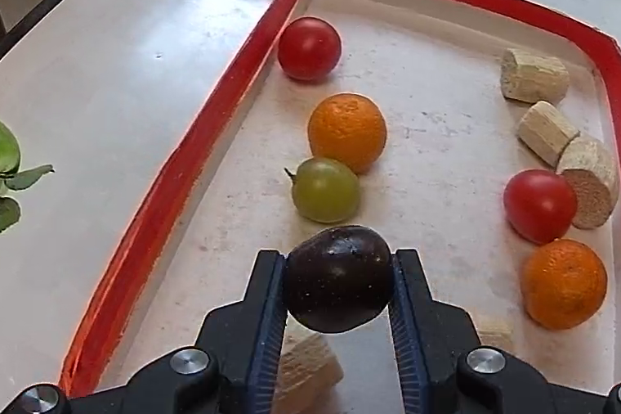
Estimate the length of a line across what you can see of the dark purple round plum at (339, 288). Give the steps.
True size: about 2.5 cm
Endpoints: (328, 229), (347, 331)
Size in the image = sqrt((347 - 328)^2 + (331 - 229)^2) = 104 px
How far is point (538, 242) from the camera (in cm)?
20.5
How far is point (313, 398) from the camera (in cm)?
14.6
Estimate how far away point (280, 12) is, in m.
0.26
